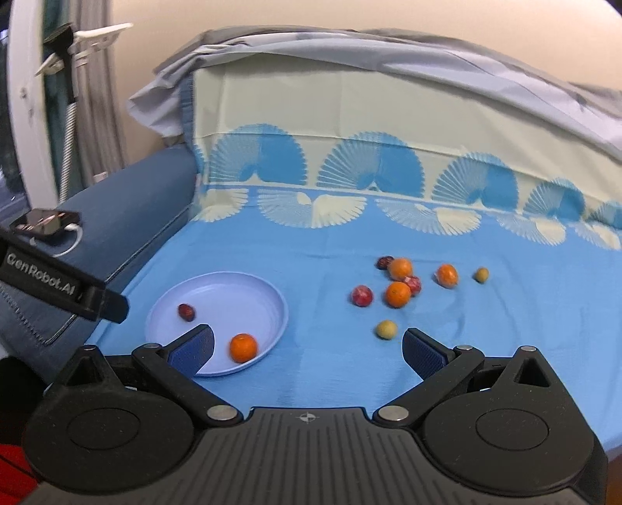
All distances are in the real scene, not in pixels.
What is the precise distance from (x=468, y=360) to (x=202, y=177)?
763 mm

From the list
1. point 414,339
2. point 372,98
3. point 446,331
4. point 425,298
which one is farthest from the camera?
point 372,98

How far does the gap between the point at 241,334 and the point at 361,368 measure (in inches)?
5.95

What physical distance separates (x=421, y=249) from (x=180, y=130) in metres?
0.725

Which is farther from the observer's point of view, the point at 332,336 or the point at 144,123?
the point at 144,123

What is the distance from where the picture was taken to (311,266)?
508 mm

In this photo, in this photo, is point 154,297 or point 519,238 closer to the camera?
point 154,297

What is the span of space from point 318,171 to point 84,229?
0.545 m

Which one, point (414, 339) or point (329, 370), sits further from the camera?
point (329, 370)

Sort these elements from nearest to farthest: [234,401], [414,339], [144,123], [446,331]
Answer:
[414,339]
[234,401]
[446,331]
[144,123]

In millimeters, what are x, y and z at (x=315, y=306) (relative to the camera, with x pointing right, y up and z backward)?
(9, -67, -422)

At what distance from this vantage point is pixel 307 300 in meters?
0.434

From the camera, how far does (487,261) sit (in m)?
0.495

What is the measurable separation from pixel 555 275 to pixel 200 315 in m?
0.666

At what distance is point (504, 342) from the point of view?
0.330 metres

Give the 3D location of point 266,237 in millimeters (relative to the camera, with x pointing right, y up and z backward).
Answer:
(-87, 48, -594)

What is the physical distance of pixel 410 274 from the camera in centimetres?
45.2

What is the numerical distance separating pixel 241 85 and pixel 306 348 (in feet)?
2.153

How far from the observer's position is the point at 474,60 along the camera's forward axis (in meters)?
0.525

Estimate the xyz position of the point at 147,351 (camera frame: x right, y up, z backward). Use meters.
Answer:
(-0.054, -0.031, -0.084)

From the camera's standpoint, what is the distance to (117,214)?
436mm

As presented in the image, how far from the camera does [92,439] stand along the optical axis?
0.125 ft

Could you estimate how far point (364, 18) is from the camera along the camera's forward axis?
610mm
